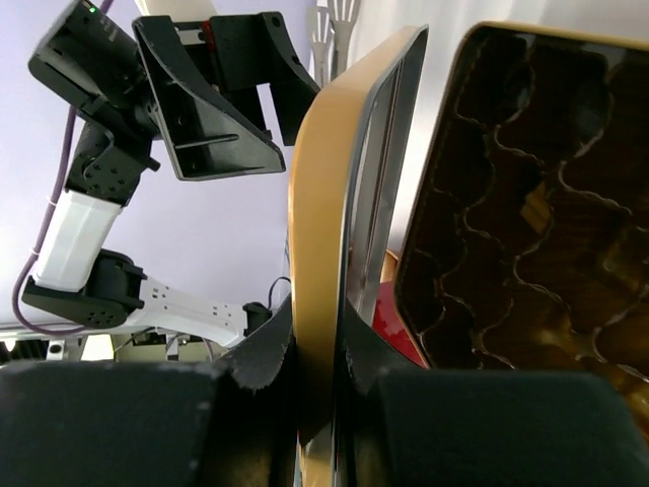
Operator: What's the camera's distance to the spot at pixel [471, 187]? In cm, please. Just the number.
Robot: 22.4
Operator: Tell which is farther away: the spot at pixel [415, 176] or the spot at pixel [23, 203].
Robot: spot at pixel [23, 203]
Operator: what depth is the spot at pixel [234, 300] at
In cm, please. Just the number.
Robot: 109.2
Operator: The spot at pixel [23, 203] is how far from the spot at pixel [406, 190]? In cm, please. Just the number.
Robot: 78.8
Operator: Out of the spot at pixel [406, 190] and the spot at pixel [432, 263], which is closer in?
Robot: spot at pixel [432, 263]
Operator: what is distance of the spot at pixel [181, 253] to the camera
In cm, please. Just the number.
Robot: 96.2
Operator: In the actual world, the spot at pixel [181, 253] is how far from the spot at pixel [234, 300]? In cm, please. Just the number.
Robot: 21.3
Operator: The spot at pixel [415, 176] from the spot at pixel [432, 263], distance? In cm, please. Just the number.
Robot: 13.4
